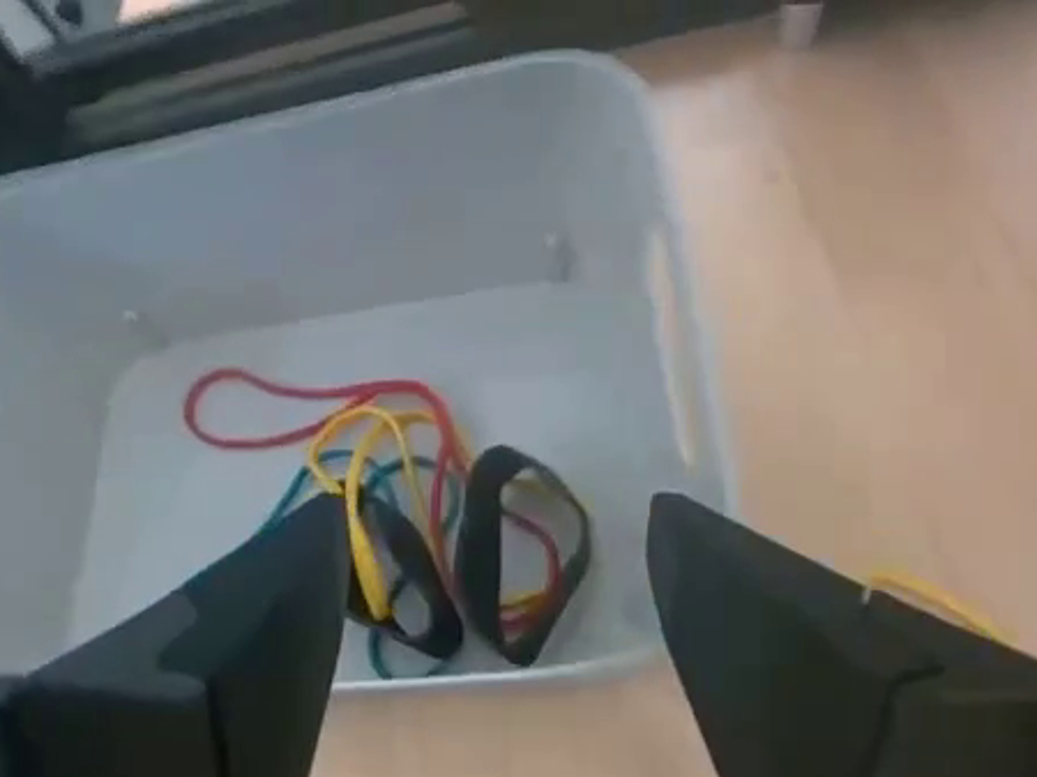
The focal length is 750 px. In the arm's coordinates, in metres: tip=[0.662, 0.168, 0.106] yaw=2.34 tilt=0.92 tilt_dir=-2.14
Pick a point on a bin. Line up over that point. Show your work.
Bin: at (40, 346)
Spot straight below the gripper: (572, 667)
Offset right in the picture ≈ -0.149 m
Offset up in the picture ≈ 0.094 m
Picture right, in the arm's axes = (cos(yaw), sin(yaw)) = (cos(2.34), sin(2.34)) = (-0.696, 0.718)
Picture up, in the arm's axes = (-sin(yaw), cos(yaw)) = (-0.718, -0.696)
Move = offset right * picture right + offset up * picture up = -0.149 * (-0.696, 0.718) + 0.094 * (-0.718, -0.696) = (0.036, -0.172) m
Target = tip + move = (0.662, 0.168) + (0.036, -0.172) = (0.698, -0.004) m
Distance to move = sqrt(0.036^2 + (-0.172)^2) = 0.176 m
Lined up before moving (within 0.02 m)? 0.176 >= 0.02, so no
